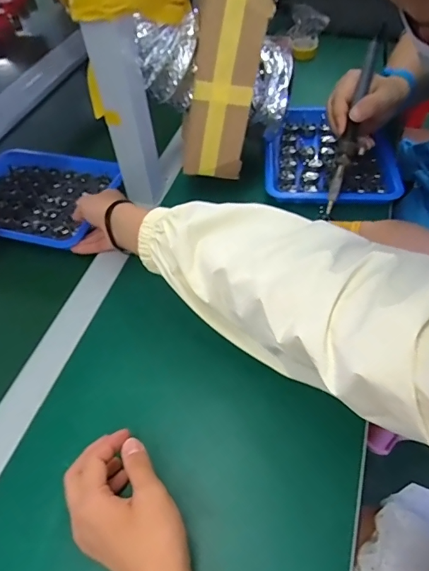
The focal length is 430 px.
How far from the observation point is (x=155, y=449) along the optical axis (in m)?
0.392

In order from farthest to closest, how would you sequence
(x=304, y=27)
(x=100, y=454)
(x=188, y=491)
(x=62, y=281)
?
1. (x=304, y=27)
2. (x=62, y=281)
3. (x=188, y=491)
4. (x=100, y=454)

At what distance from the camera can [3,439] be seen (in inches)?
15.53

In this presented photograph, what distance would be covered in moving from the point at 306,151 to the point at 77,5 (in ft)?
1.147

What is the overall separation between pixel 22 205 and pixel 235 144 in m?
0.312

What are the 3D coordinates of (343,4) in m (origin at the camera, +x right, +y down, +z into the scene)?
(0.224, -0.489, 0.751)

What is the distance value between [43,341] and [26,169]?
328 mm

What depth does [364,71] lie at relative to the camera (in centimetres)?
52.1

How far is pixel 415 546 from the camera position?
441 millimetres

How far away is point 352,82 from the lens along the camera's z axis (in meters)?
0.522

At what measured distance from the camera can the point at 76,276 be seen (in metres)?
0.527

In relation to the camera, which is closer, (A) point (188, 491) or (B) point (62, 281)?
(A) point (188, 491)

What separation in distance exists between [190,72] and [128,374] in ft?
1.145

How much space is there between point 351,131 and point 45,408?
45.9cm

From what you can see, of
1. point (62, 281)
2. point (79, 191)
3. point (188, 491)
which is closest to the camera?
point (188, 491)

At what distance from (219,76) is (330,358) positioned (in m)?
0.341

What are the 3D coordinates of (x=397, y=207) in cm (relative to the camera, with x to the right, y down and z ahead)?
(32.9, -14.0, 77.8)

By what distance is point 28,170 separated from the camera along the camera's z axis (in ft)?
2.173

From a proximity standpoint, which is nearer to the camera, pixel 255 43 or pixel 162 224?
pixel 162 224

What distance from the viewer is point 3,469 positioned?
38.0 cm

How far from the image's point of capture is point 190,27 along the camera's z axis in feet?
1.607

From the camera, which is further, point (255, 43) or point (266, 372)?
point (255, 43)

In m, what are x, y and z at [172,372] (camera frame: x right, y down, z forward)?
(-0.040, 0.083, 0.416)
